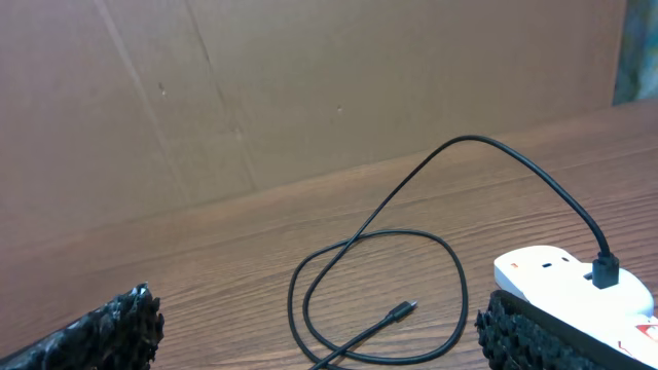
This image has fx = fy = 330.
Distance from the fingertips to the black plug at (607, 263): 20.9 centimeters.
